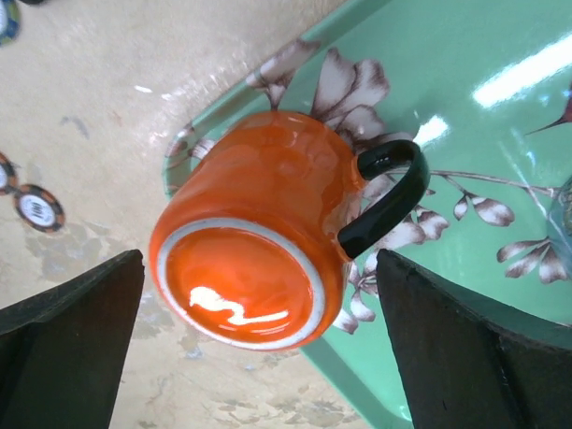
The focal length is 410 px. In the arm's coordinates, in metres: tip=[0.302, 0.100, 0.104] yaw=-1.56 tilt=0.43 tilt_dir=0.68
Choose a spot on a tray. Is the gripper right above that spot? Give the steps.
Tray: pixel (480, 45)
Spot straight below the gripper: (261, 272)
Error right in the picture ≈ 0.073 m
Error up in the picture ≈ 0.075 m
Picture right, in the arm's axes = (cos(yaw), sin(yaw)) = (cos(-1.56), sin(-1.56)) = (0.011, -1.000)
Picture up, in the arm's axes = (-sin(yaw), cos(yaw)) = (1.000, 0.011)
Move = error right * picture right + error up * picture up = 0.073 * (0.011, -1.000) + 0.075 * (1.000, 0.011) = (0.076, -0.072) m
Target = tip + move = (0.302, 0.100) + (0.076, -0.072) = (0.378, 0.028) m
Distance to move = sqrt(0.076^2 + (-0.072)^2) = 0.105 m
Lined up (within 0.02 m)? 0.105 >= 0.02, so no
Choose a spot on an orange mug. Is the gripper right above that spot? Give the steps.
Orange mug: pixel (255, 246)
Spot straight below the gripper: (261, 272)
Error right in the picture ≈ -0.003 m
Error up in the picture ≈ 0.012 m
Picture right, in the arm's axes = (cos(yaw), sin(yaw)) = (cos(-1.56), sin(-1.56)) = (0.011, -1.000)
Picture up, in the arm's axes = (-sin(yaw), cos(yaw)) = (1.000, 0.011)
Move = error right * picture right + error up * picture up = -0.003 * (0.011, -1.000) + 0.012 * (1.000, 0.011) = (0.012, 0.003) m
Target = tip + move = (0.302, 0.100) + (0.012, 0.003) = (0.314, 0.103) m
Distance to move = sqrt(0.012^2 + 0.003^2) = 0.012 m
Lined up (within 0.02 m)? 0.012 < 0.02, so yes
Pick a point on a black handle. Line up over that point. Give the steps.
Black handle: pixel (395, 153)
Spot straight below the gripper: (261, 272)
Error right in the picture ≈ 0.044 m
Error up in the picture ≈ 0.031 m
Picture right, in the arm's axes = (cos(yaw), sin(yaw)) = (cos(-1.56), sin(-1.56)) = (0.011, -1.000)
Picture up, in the arm's axes = (-sin(yaw), cos(yaw)) = (1.000, 0.011)
Move = error right * picture right + error up * picture up = 0.044 * (0.011, -1.000) + 0.031 * (1.000, 0.011) = (0.031, -0.044) m
Target = tip + move = (0.302, 0.100) + (0.031, -0.044) = (0.333, 0.056) m
Distance to move = sqrt(0.031^2 + (-0.044)^2) = 0.054 m
Lined up before moving (within 0.02 m)? 0.054 >= 0.02, so no
